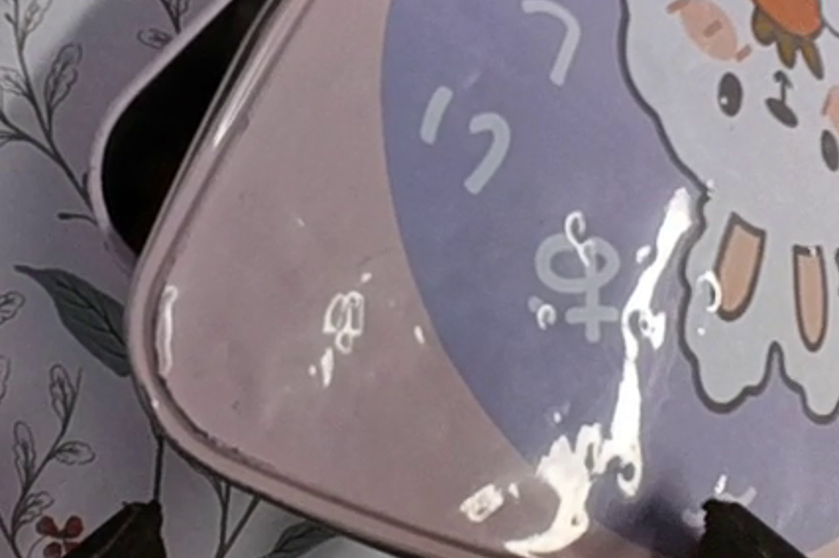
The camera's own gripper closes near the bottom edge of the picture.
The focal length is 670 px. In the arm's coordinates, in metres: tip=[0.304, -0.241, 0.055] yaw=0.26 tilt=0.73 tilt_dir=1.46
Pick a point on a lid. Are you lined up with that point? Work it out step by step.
Lid: pixel (568, 228)
Spot straight below the gripper: (432, 548)
Gap right in the picture ≈ 0.019 m
Gap up in the picture ≈ 0.050 m
Picture right, in the arm's axes = (cos(yaw), sin(yaw)) = (cos(0.26), sin(0.26)) = (0.966, 0.257)
Picture up, in the arm's axes = (-sin(yaw), cos(yaw)) = (-0.257, 0.966)
Move = gap right × picture right + gap up × picture up = 0.019 × (0.966, 0.257) + 0.050 × (-0.257, 0.966) = (0.006, 0.053) m
Target = tip + move = (0.304, -0.241) + (0.006, 0.053) = (0.310, -0.188) m
Distance to move = √(0.006² + 0.053²) = 0.053 m
Lined up (within 0.02 m)? 0.053 ≥ 0.02, so no
